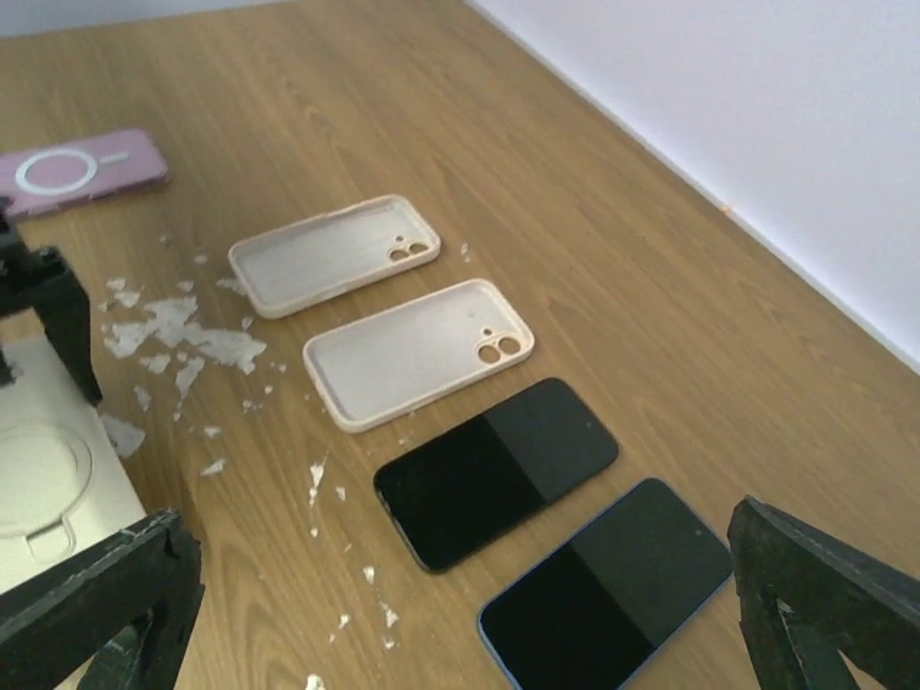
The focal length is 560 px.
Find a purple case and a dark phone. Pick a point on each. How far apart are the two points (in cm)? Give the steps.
Purple case: at (46, 180), depth ≈ 43.5 cm
Dark phone: at (480, 477), depth ≈ 33.6 cm
Offset in the image plane ≈ 39.5 cm
Depth offset = 43.5 − 33.6 = 9.9 cm
Total distance = √(offset in the image plane² + depth offset²) = √(39.5² + 9.9²) = 40.7 cm
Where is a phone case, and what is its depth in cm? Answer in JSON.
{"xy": [384, 365], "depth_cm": 37.9}
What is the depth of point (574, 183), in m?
0.532
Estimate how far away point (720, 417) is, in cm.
39.3
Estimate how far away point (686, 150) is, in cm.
58.6
